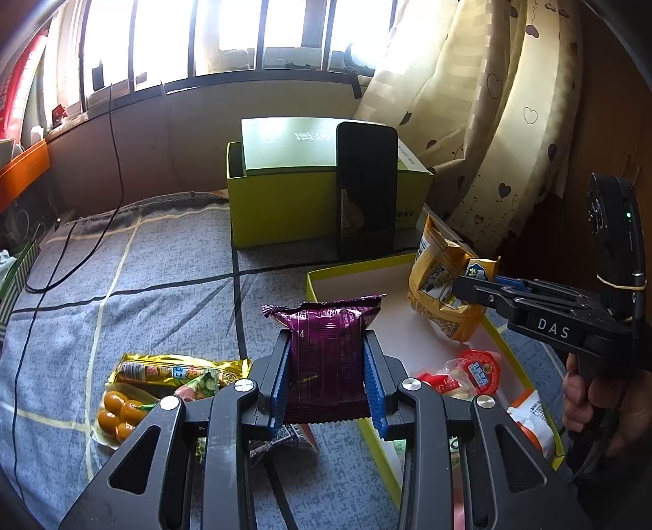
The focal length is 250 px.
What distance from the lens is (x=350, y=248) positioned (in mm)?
297

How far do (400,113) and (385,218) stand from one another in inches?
11.13

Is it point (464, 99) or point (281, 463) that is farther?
point (464, 99)

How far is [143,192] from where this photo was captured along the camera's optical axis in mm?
438

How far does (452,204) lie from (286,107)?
1.665 ft

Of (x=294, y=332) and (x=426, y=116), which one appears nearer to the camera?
(x=294, y=332)

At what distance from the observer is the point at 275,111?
0.431 metres

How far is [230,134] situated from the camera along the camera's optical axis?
43.6 centimetres

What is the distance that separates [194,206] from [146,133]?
238 mm

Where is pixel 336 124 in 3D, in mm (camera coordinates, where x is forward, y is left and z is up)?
(329, -19, 225)

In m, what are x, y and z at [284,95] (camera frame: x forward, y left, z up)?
(0.412, 0.080, 0.364)

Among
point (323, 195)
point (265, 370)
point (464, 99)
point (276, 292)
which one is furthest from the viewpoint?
point (464, 99)

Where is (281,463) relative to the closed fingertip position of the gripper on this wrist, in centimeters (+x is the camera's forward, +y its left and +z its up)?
(0.8, 3.0, -9.9)

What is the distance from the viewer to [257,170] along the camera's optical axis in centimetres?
23.8

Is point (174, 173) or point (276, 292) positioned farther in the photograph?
point (174, 173)

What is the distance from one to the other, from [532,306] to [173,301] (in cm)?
29.7

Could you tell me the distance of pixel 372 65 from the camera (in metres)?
0.438

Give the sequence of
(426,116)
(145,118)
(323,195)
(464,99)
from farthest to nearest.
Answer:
(426,116) > (464,99) > (145,118) > (323,195)

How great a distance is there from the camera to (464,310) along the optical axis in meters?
0.175

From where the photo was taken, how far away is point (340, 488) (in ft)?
0.418

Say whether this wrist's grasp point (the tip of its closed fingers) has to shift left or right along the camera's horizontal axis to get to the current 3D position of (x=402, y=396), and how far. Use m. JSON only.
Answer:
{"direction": "right", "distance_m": 0.027}

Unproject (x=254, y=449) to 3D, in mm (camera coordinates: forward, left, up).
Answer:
(127, 44, -112)

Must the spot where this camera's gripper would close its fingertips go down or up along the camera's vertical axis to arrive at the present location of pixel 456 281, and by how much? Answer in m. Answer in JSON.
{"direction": "up", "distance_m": 0.029}

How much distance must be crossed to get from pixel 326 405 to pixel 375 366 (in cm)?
3.3

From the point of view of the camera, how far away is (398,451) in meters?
0.127

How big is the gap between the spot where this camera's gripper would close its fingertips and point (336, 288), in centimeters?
11.8

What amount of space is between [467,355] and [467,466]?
14.9cm
